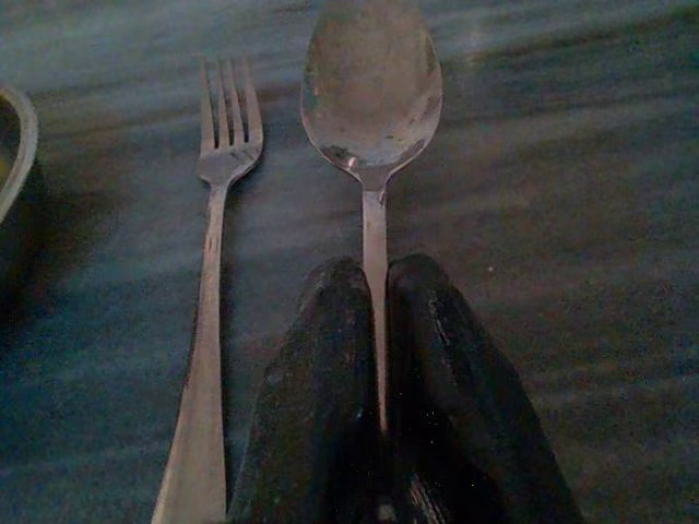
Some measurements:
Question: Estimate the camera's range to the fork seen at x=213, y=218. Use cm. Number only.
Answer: 12.3

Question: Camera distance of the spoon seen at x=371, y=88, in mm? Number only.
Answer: 120

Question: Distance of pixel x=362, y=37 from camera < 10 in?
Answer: yep

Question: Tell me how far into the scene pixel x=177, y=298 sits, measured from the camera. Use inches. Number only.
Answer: 4.4

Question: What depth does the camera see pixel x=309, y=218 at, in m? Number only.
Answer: 0.120

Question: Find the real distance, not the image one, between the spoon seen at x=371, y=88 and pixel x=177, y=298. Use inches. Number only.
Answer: 3.0

